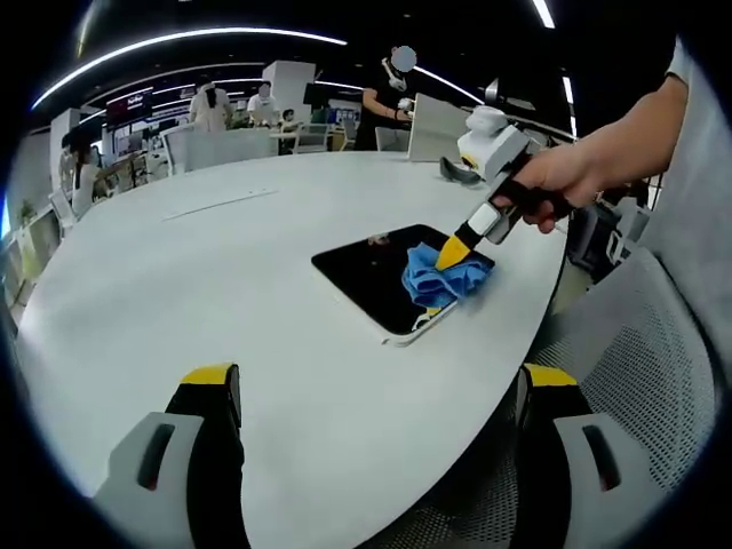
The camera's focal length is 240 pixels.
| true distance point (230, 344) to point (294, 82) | 533.5 cm. |
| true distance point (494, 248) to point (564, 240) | 33.9 cm. |
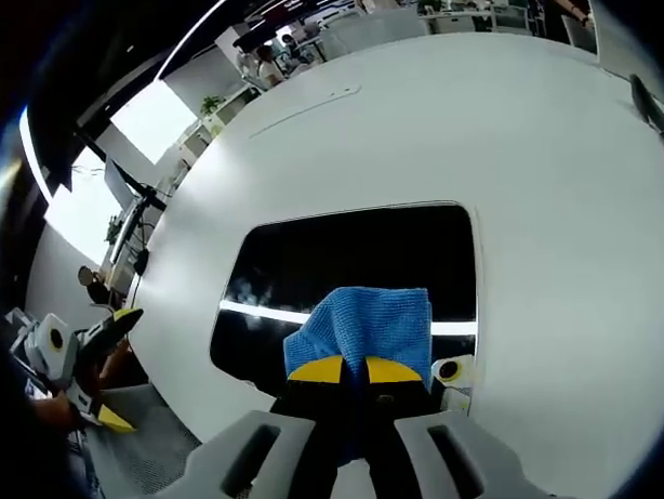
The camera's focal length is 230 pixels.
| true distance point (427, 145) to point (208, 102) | 523.5 cm. |
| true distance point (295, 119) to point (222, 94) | 560.7 cm. |
